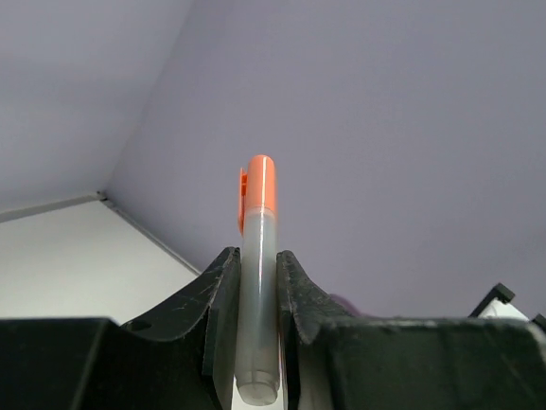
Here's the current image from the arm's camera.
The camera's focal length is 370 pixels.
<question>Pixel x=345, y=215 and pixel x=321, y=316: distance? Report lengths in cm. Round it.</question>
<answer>~74 cm</answer>
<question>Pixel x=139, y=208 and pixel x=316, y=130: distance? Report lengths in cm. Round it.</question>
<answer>~50 cm</answer>
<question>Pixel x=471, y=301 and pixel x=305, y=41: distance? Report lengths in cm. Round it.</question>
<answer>~64 cm</answer>
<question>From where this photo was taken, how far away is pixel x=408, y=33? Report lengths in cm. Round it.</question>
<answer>Pixel x=408, y=33 sits about 71 cm away.</answer>
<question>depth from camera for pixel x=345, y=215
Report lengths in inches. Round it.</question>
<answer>Around 32 in.</answer>
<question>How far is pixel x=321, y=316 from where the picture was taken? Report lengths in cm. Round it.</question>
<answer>Looks like 8 cm.</answer>
